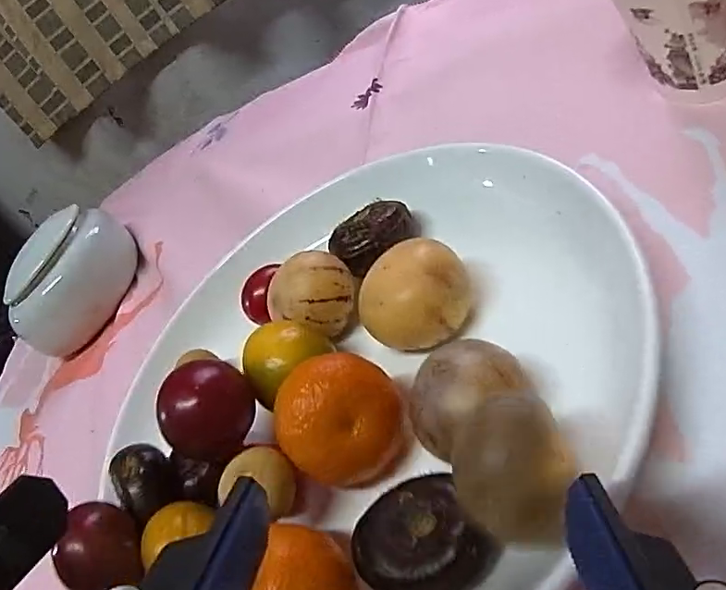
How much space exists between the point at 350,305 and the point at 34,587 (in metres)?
0.274

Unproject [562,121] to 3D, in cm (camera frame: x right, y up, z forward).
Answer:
(10.0, 9.0, 26.9)

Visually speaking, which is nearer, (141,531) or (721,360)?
(721,360)

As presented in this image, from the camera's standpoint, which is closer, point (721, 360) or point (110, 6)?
point (721, 360)

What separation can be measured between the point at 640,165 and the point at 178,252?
1.072 feet

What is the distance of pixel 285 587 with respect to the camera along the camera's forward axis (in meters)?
0.145

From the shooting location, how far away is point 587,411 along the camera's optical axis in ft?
0.533

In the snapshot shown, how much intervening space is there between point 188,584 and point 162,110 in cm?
115.7

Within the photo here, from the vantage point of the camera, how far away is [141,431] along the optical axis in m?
0.273

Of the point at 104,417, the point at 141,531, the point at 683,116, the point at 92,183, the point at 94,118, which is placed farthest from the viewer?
the point at 92,183

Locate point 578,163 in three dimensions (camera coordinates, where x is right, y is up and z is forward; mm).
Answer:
(98, 63, 245)

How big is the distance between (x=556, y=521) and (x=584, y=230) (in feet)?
0.355

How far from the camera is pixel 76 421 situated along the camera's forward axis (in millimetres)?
371

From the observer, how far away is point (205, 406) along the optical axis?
19.9 centimetres

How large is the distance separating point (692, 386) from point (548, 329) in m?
0.057

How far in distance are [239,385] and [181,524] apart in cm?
5.7

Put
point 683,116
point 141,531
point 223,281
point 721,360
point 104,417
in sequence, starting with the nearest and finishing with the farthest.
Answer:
point 721,360, point 141,531, point 683,116, point 223,281, point 104,417

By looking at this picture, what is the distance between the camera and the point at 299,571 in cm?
14.8

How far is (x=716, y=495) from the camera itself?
5.09 inches

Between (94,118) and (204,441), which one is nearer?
(204,441)

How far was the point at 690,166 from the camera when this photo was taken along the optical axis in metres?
0.205

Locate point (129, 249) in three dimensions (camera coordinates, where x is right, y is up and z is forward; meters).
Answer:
(-0.203, 0.042, 0.467)

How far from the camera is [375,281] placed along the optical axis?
0.725ft
